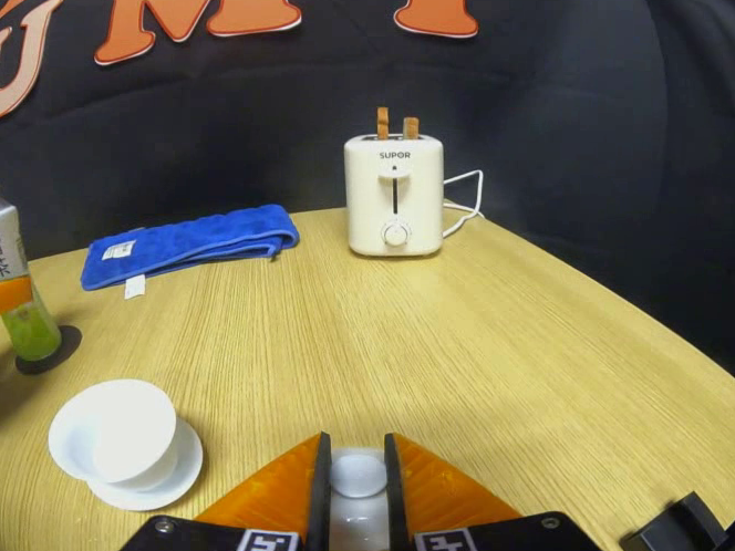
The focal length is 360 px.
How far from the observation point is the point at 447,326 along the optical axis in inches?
12.98

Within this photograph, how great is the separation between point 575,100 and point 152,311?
0.856m

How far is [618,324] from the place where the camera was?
1.010 ft

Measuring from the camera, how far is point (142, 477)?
121mm

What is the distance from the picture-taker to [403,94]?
0.581 m

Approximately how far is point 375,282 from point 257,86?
0.440 m

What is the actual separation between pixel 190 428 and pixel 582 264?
836 mm

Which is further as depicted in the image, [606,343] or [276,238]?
[276,238]

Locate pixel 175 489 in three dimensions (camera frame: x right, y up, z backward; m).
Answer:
(-0.103, -0.133, -0.138)

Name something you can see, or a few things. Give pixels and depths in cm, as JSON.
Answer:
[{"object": "blue folded cloth", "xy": [189, 242], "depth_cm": 49.7}, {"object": "wooden table", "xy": [526, 354], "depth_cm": 27.9}, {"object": "white teacup lid", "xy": [359, 482], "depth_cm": 11.3}, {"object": "cream toaster", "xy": [395, 194], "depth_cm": 44.7}]

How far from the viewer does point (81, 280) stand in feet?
1.386

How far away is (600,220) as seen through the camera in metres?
0.662

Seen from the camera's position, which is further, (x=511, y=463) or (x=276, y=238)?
(x=276, y=238)

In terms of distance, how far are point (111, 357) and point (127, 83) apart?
1.772 feet

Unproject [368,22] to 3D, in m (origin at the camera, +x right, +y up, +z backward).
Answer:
(0.009, 0.509, -0.475)

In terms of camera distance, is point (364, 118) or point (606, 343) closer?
point (606, 343)

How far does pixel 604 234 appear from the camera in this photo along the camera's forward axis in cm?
66.9

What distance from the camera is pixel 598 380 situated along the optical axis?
0.235m
